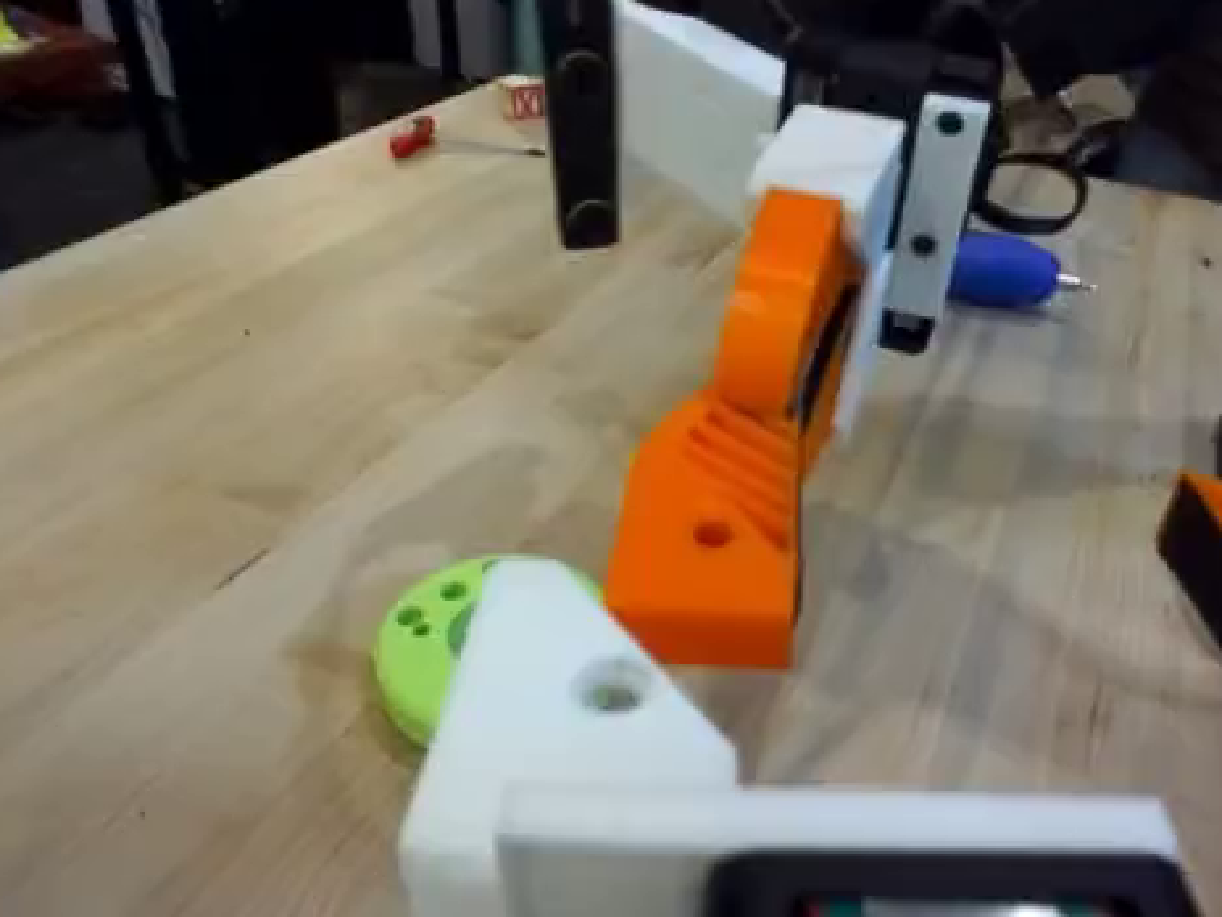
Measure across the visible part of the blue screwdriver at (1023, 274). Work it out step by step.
Physical size ≈ 4.2 cm
Opposite edges: (1018, 309), (1029, 244)
Size in pixels = √((1029 − 1018)² + (309 − 244)²) = 66 px
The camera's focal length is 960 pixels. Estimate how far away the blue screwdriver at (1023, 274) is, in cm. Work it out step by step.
Distance = focal length × physical size ÷ size in pixels = 960 × 4.2 ÷ 66 = 61.1 cm
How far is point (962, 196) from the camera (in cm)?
28.1
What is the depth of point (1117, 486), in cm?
49.5
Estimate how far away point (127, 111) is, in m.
3.358
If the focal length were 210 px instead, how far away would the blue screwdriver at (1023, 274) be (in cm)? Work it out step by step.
Distance = focal length × physical size ÷ size in pixels = 210 × 4.2 ÷ 66 = 13.4 cm
